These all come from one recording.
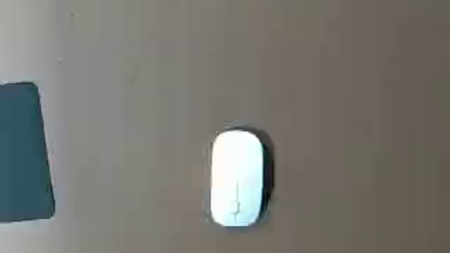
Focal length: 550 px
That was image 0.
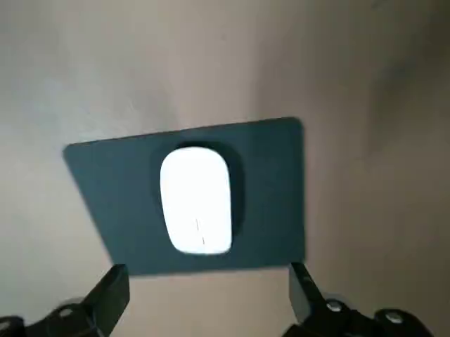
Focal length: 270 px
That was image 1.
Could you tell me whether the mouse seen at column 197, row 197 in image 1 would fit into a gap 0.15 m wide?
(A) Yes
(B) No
A
